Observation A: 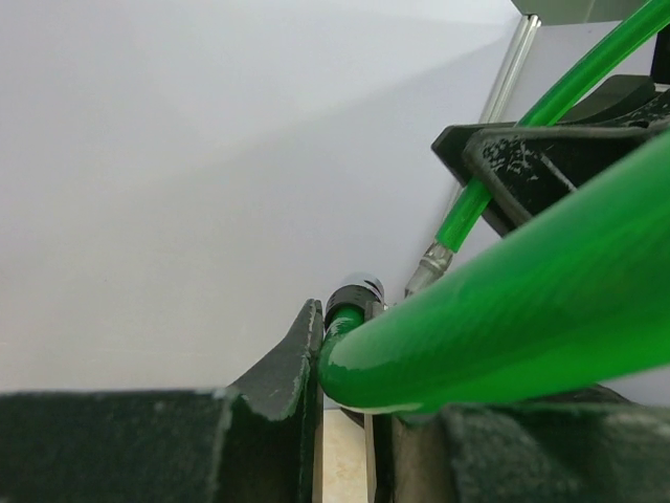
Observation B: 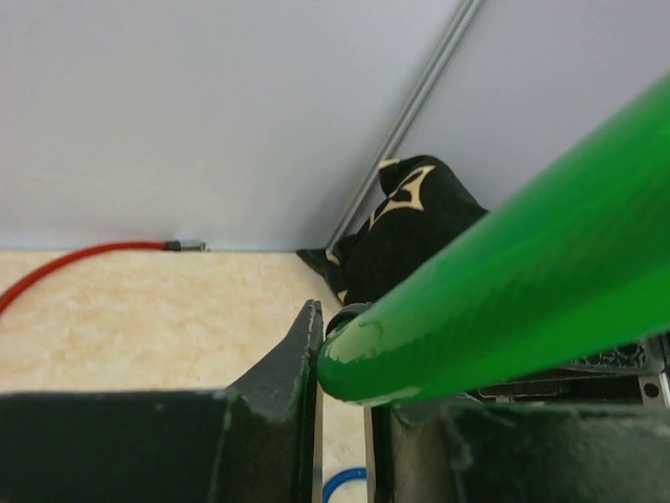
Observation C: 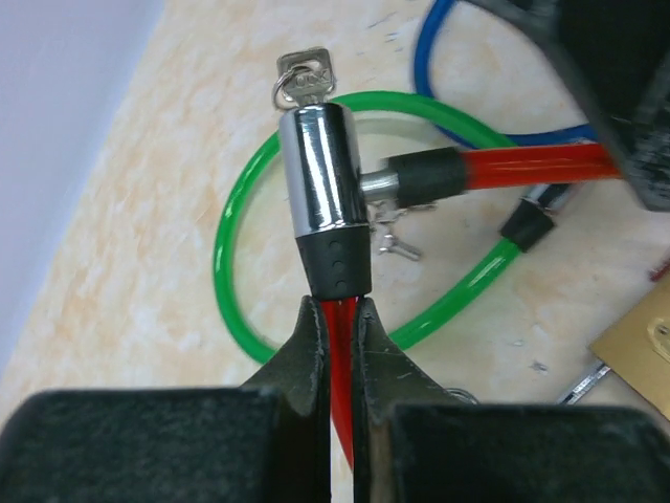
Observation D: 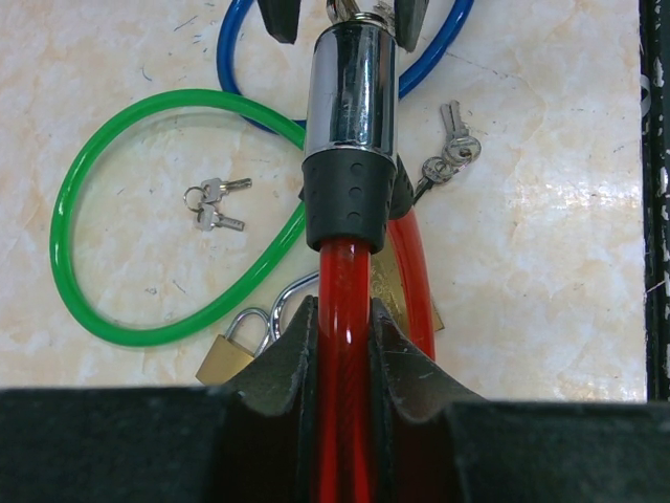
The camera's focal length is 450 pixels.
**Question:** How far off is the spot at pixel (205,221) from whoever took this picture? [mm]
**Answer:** 325

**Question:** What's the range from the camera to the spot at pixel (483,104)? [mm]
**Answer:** 279

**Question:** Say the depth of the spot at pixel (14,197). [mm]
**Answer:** 406

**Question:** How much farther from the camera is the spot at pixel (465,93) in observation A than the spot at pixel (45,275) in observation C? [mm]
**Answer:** 403

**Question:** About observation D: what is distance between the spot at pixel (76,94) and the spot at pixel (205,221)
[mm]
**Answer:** 203

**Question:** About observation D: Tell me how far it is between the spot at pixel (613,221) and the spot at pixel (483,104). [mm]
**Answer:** 103

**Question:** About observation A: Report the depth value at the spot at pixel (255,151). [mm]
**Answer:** 687

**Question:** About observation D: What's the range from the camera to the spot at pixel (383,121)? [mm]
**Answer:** 113

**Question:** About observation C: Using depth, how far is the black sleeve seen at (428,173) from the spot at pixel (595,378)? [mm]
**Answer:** 120

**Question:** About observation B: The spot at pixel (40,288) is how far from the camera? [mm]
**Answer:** 511

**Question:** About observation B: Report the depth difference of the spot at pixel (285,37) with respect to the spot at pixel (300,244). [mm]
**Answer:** -339

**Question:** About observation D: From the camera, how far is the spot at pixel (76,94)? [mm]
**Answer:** 409

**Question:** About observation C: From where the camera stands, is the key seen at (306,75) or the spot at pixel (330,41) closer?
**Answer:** key seen at (306,75)

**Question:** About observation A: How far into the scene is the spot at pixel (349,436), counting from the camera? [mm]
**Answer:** 844

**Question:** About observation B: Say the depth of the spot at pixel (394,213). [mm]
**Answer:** 796

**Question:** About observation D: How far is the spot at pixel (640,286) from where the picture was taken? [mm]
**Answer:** 229

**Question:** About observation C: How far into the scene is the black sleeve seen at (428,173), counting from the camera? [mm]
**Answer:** 142

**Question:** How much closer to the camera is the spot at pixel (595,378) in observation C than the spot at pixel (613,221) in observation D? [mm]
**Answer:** 53

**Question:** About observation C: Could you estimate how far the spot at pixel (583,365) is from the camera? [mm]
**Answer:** 197

